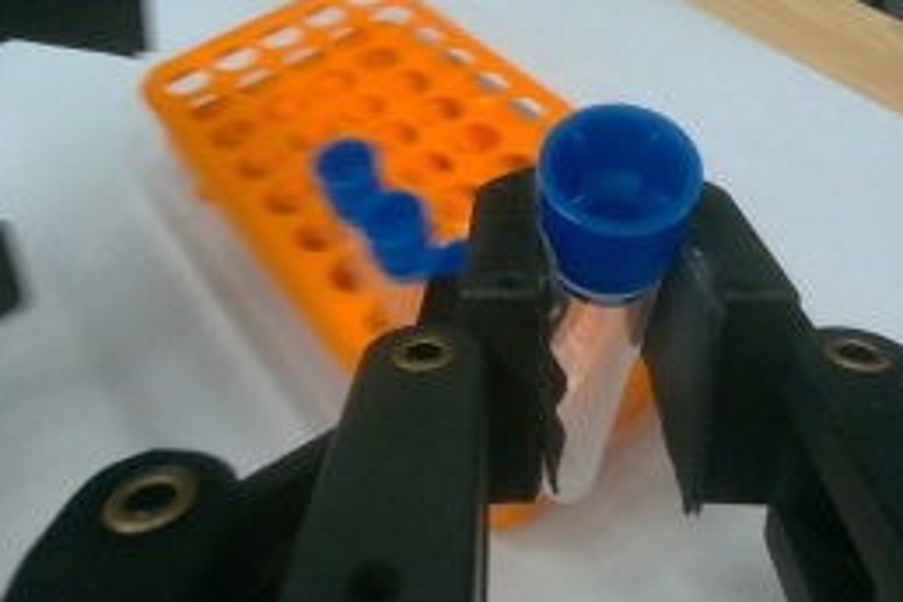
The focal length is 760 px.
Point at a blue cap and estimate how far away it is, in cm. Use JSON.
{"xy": [348, 155], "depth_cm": 18.7}
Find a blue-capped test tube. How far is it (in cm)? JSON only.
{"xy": [617, 197], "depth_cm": 7.7}
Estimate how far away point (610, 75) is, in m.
0.385
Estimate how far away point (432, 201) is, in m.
0.268
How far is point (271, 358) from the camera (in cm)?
28.3
